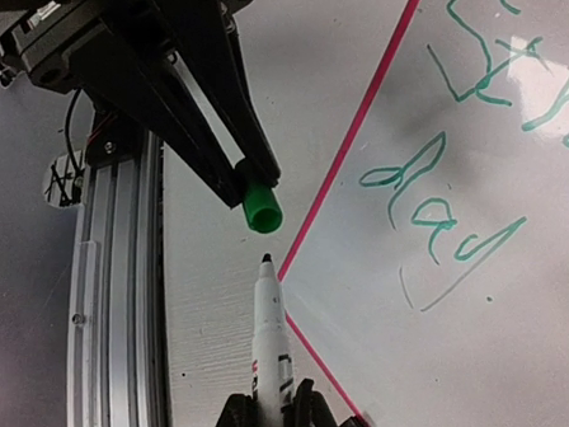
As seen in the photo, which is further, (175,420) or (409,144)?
(175,420)

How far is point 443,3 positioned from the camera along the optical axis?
0.562 feet

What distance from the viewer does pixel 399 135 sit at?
21.2cm

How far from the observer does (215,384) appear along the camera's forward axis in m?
0.345

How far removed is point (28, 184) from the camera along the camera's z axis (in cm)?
49.1

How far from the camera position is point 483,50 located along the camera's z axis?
0.165m

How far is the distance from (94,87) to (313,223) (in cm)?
18.0

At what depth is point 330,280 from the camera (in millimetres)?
279

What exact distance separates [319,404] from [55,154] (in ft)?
1.729

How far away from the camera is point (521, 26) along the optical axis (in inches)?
5.84

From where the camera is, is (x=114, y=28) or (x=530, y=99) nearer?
(x=114, y=28)

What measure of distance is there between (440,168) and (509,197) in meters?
0.038

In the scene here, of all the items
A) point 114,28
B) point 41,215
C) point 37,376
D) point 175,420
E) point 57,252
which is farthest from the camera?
point 41,215

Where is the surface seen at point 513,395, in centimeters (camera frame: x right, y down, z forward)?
(11.5, 9.2, 18.7)

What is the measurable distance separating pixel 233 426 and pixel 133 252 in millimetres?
359

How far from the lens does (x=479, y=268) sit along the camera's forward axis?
0.634 feet

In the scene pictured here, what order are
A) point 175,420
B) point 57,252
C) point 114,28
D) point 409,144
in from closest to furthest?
1. point 114,28
2. point 409,144
3. point 175,420
4. point 57,252

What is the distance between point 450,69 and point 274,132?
28.4cm

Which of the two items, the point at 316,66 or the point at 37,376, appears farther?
the point at 316,66

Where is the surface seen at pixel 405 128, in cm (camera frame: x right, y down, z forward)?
(6.0, -4.2, 20.9)

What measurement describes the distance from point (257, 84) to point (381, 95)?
0.982 ft

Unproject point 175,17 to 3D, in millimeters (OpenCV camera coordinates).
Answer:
(-33, -59, 120)

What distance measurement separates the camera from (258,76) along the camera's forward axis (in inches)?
19.45
